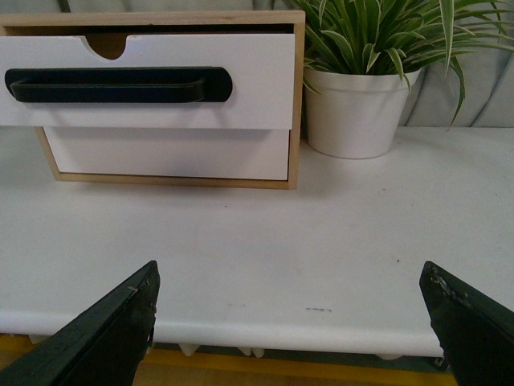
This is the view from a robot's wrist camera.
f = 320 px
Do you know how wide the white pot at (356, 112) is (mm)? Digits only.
144
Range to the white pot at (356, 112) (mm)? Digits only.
467
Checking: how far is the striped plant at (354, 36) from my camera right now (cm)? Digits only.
45
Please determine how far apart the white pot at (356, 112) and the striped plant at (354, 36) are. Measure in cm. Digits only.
10
